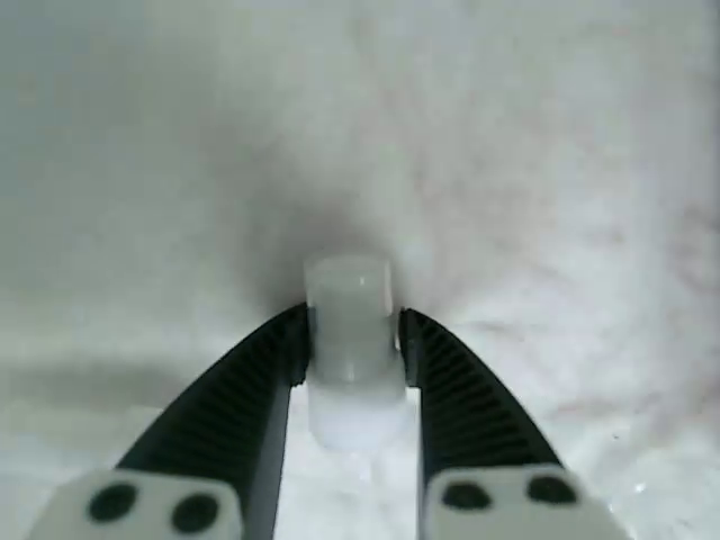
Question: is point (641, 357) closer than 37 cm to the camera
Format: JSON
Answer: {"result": true}

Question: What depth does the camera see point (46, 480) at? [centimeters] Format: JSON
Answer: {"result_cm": 15.5}

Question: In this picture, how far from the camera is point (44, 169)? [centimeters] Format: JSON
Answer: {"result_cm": 12.9}

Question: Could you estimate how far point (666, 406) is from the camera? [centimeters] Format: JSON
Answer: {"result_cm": 17.9}

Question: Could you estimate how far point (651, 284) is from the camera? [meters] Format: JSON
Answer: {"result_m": 0.162}

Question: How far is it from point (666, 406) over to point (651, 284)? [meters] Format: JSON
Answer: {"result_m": 0.049}

